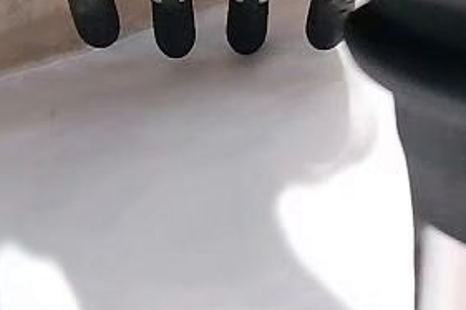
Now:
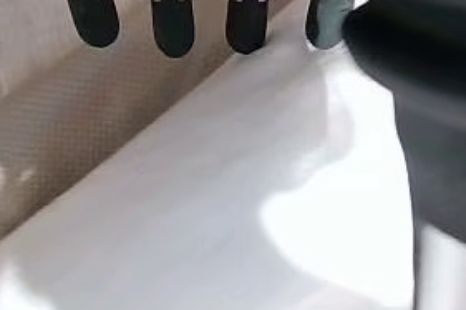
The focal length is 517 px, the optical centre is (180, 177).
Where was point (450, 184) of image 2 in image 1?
on the gripper
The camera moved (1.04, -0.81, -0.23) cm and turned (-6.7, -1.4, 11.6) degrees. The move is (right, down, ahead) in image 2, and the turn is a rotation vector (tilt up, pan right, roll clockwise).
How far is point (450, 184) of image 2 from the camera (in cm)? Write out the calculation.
Same point in image 1: it moves with the camera, so can't triangulate
Depth by eye ≈ 6.7 cm
